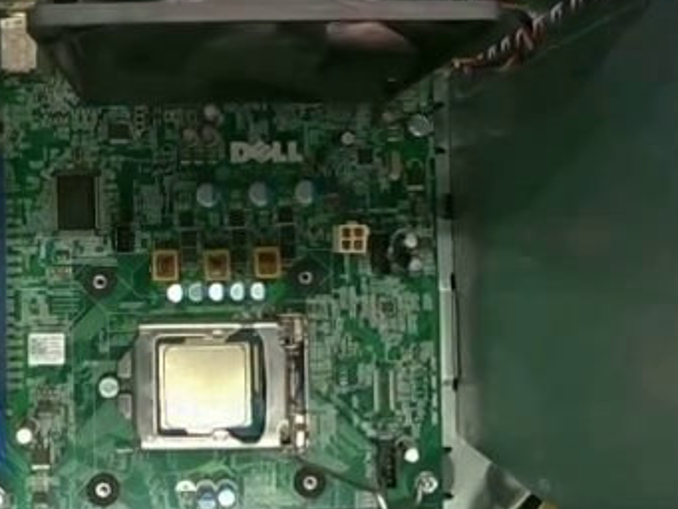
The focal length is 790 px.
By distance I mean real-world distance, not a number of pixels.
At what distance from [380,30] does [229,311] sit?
14.7 centimetres

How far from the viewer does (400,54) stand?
0.19 meters

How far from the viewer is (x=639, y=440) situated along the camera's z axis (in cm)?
19.0

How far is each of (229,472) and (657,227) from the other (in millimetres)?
176

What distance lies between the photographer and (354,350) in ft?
0.97

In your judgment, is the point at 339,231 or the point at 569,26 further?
the point at 339,231

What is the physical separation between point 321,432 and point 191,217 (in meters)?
0.09

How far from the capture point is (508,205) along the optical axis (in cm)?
25.9

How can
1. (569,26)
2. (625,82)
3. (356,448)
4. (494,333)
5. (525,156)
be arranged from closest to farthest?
(625,82) < (569,26) < (525,156) < (494,333) < (356,448)

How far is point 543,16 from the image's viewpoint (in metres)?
0.23

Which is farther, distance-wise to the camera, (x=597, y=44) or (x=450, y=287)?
(x=450, y=287)

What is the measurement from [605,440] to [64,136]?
200 millimetres

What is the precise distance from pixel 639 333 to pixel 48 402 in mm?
196

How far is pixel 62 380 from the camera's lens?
0.909 feet

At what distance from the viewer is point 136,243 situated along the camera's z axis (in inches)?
11.06

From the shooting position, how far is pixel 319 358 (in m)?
0.29

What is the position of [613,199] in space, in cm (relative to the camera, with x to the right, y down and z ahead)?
(6.5, -1.3, 19.7)

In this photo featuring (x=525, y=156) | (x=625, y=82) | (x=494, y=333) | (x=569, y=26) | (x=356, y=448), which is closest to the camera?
(x=625, y=82)

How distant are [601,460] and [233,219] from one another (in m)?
0.14

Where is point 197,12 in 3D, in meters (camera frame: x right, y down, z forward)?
(-0.026, -0.045, 0.143)

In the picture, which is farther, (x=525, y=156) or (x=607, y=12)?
(x=525, y=156)

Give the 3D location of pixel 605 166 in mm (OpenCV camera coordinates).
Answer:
(64, -22, 199)

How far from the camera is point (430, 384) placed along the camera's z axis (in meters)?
0.30
